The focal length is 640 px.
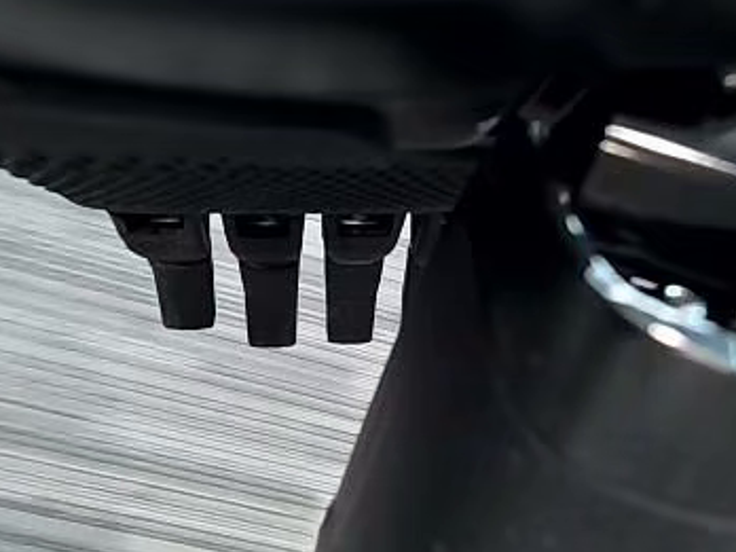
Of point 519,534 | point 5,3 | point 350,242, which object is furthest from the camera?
point 350,242

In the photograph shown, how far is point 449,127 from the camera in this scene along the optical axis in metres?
0.061

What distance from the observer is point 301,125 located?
0.061m

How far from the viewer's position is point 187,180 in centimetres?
8.3

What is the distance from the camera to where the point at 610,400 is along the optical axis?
0.190ft

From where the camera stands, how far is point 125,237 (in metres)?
0.130

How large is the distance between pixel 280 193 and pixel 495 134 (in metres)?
0.035

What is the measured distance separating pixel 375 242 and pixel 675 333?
0.088m

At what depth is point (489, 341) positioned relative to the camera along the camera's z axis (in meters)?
0.064

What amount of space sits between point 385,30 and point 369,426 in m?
0.054

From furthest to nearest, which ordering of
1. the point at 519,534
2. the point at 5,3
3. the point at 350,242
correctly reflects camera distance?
the point at 350,242 > the point at 519,534 > the point at 5,3

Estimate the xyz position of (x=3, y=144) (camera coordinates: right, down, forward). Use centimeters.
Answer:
(-3.7, -1.3, 6.3)

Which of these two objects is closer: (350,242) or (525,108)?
(525,108)

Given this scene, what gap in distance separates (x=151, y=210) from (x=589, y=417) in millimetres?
71

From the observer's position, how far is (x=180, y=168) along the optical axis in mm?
76

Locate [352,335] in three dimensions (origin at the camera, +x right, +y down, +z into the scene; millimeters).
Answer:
(-5, 17, 183)

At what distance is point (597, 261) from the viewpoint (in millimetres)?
58

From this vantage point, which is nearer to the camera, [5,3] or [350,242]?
[5,3]

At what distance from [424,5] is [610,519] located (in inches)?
1.94

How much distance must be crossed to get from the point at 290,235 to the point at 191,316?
5.9cm

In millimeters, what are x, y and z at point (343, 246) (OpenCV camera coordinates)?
(-6, -7, 141)

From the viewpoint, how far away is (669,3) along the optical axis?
48 millimetres

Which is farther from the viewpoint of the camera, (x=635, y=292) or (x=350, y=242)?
(x=350, y=242)
